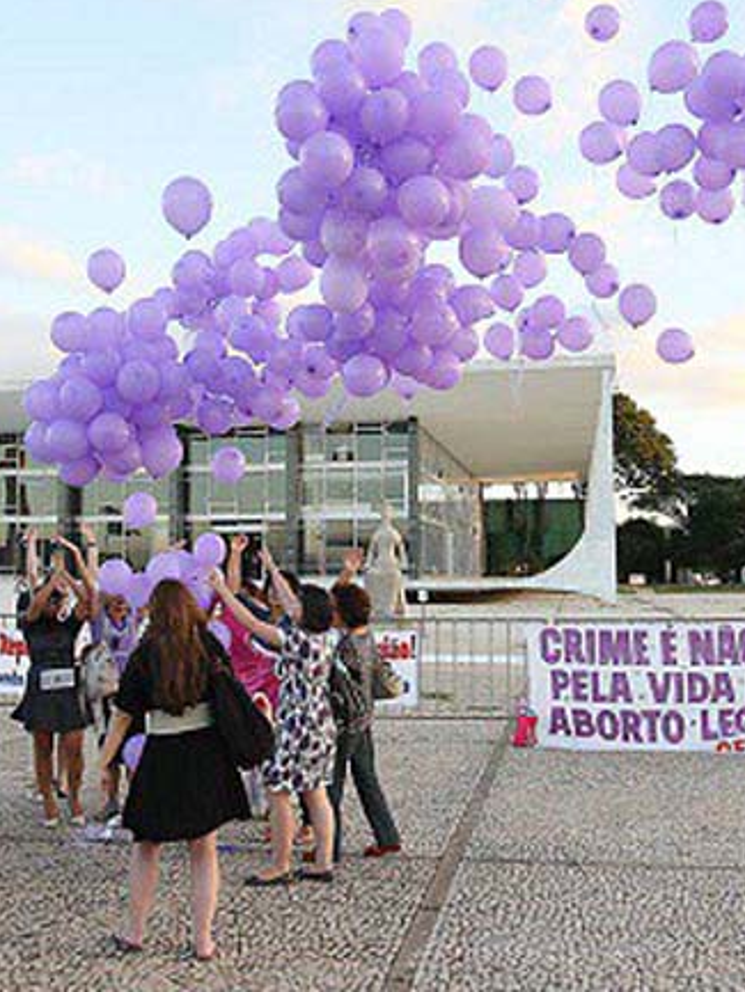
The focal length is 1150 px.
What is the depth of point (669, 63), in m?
6.418
